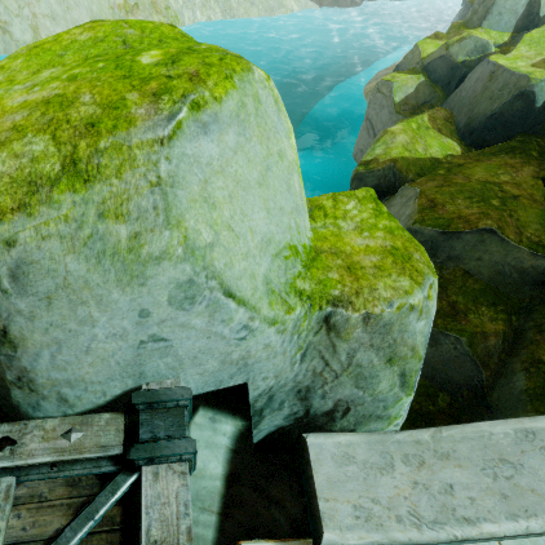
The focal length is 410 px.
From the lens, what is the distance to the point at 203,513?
282cm

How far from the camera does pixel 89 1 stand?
31.5m

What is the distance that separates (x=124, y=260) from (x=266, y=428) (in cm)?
268

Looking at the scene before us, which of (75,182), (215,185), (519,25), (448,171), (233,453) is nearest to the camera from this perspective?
(75,182)

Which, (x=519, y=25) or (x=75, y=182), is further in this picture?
(x=519, y=25)

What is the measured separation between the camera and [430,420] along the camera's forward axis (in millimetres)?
10664

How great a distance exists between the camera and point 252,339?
3312 millimetres

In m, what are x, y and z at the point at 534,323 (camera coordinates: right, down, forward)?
(6.28, 1.28, 10.60)

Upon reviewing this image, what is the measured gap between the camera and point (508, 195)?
12304mm

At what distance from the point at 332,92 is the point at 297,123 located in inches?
164

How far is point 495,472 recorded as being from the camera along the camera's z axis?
290 centimetres

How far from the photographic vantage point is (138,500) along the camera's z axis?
2.62m

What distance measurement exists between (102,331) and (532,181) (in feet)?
45.8

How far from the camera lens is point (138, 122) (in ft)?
8.29

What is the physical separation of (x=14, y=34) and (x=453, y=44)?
2730cm

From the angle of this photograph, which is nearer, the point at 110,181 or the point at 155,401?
the point at 110,181

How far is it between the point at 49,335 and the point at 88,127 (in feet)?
4.42

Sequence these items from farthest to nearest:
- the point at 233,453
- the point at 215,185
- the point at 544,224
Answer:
the point at 544,224 → the point at 233,453 → the point at 215,185

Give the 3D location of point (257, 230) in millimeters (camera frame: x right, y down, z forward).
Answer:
(-129, -315, 3217)

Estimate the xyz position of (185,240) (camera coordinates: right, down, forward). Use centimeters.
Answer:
(-57, -20, 265)

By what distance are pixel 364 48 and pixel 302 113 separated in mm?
15953

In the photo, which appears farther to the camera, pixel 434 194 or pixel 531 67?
pixel 531 67

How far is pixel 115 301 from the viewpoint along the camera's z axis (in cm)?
259
